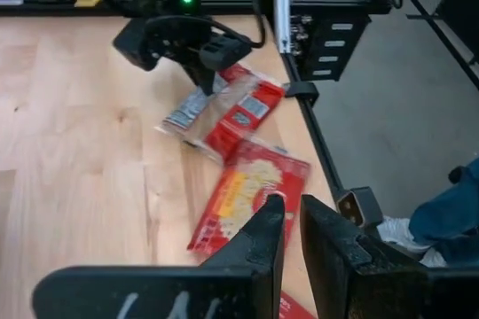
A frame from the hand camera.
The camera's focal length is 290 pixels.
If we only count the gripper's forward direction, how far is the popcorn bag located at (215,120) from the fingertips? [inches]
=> Along the tool axis, the popcorn bag located at (215,120) sits beyond the tool tip by 11.7 inches.
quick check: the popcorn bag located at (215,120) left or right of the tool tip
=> The side of the gripper that the popcorn bag located at (215,120) is on is the left.
